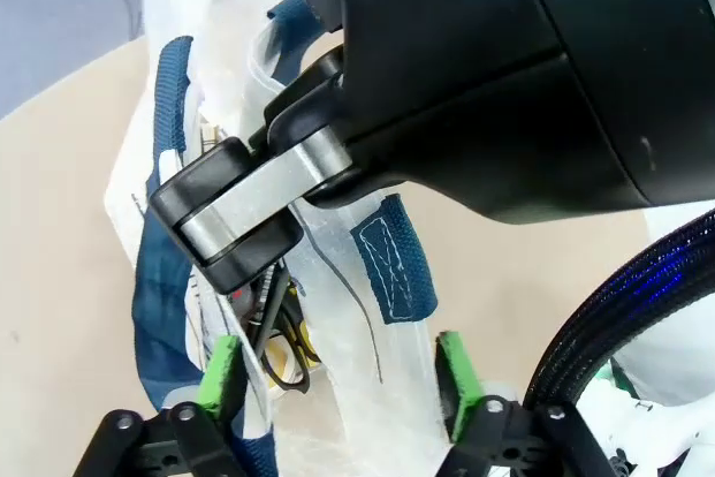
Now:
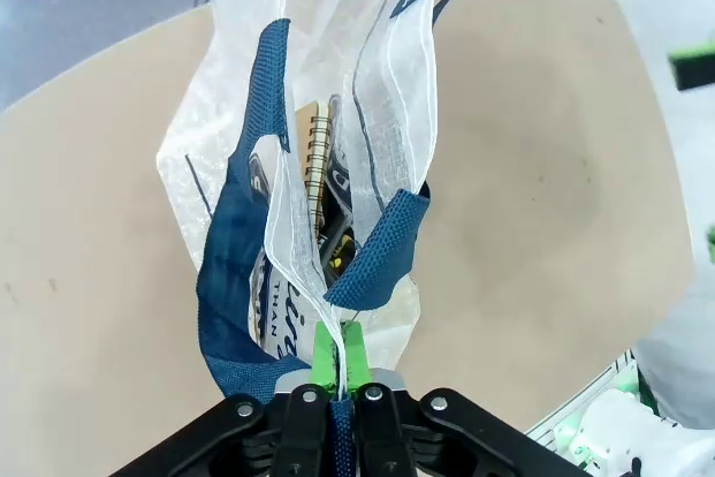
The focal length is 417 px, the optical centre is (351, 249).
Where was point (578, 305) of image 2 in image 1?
[542, 303]
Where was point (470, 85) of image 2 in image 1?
hidden
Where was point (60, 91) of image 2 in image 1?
[3, 139]
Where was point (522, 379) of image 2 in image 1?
[494, 383]
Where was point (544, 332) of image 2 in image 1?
[510, 334]
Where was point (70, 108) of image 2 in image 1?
[14, 156]
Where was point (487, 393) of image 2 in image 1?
hidden
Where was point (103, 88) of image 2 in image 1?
[44, 132]
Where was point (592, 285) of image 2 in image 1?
[553, 281]
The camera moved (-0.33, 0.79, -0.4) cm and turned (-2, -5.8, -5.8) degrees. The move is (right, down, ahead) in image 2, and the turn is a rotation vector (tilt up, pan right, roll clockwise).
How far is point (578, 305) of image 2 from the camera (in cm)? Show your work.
Same point in image 1: (542, 303)
Lens distortion: too large to triangulate
Depth by eye: about 46.5 cm
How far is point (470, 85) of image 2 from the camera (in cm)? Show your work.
Same point in image 1: hidden, so can't triangulate
Depth by eye: about 41.2 cm
